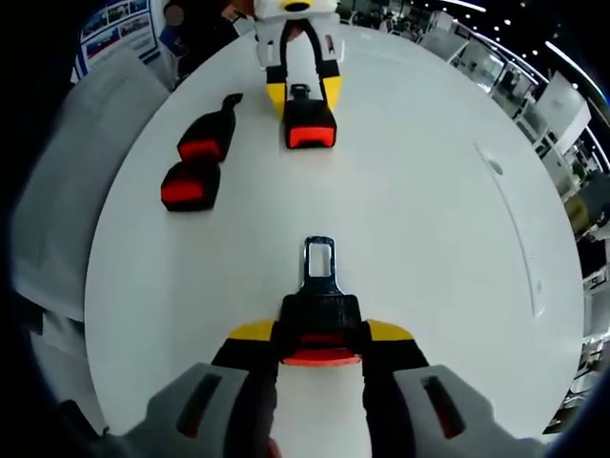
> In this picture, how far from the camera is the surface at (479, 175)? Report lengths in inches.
8.4 inches or so.
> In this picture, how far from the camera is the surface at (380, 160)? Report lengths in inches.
Somewhere near 7.7 inches.
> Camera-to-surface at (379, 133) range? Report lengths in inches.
Looks like 8.6 inches.
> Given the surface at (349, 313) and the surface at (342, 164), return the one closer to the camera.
The surface at (349, 313) is closer to the camera.
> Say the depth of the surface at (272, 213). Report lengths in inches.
Maybe 6.4 inches.
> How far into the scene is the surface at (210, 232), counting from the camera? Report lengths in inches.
Approximately 6.0 inches.
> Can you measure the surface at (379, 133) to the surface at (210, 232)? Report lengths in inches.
I get 8.6 inches.
